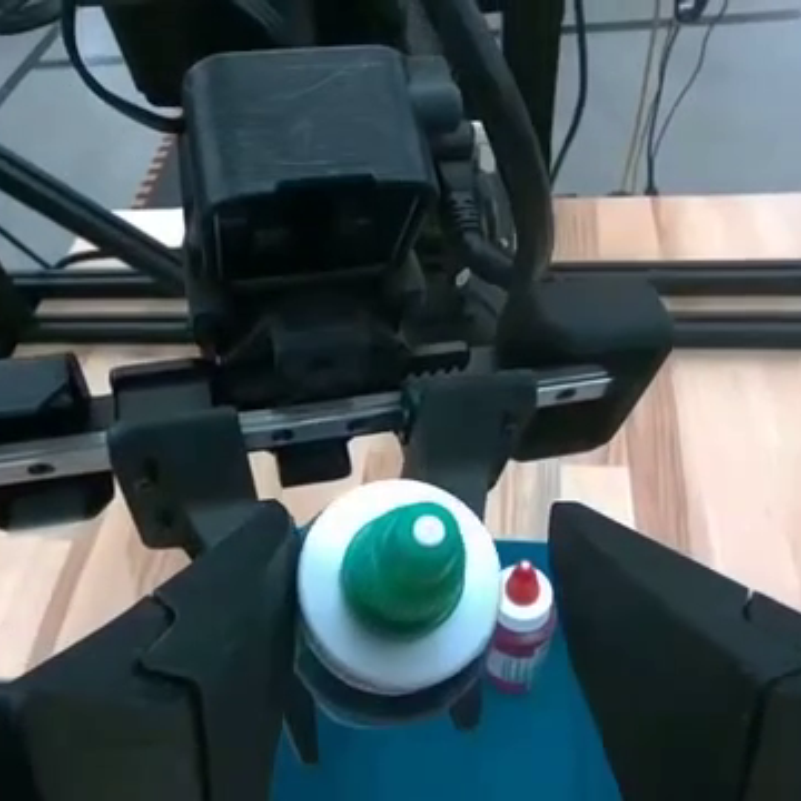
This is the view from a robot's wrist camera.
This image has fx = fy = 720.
Is the separation between the red-capped bottle and the tool tip below 400 millimeters?
Answer: yes
